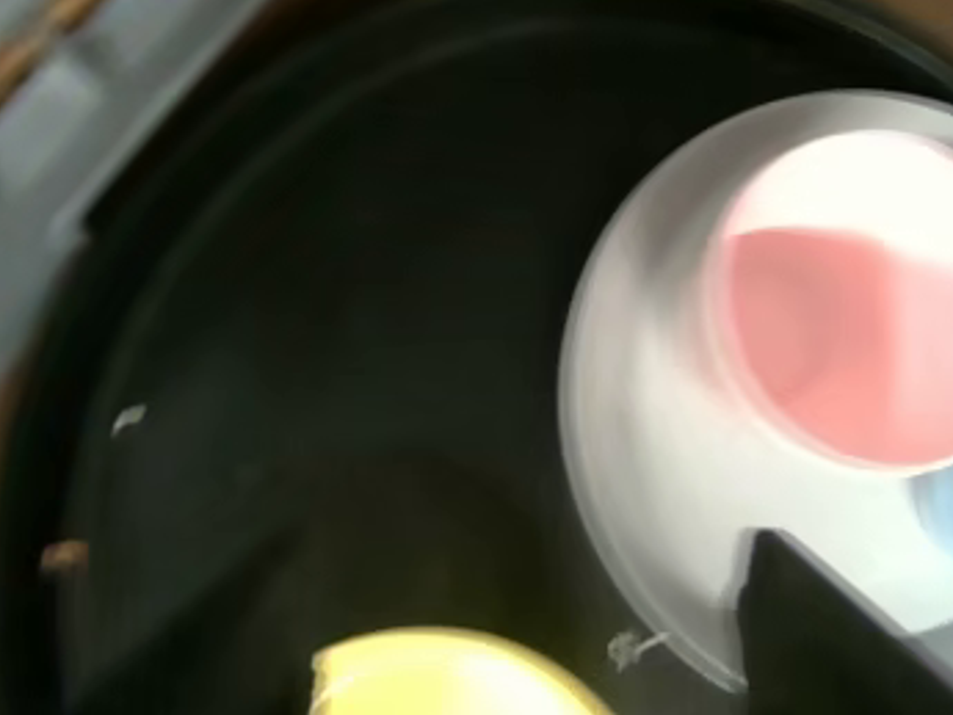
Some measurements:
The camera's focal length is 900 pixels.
If the pink cup were slid sideways to the nearer side edge of the photo, which edge would it reach, right or left?
Answer: right
If the gripper slid straight sideways into the pink cup, which side of the pink cup, as the camera sees it, would take the hit, right or left?
Answer: left
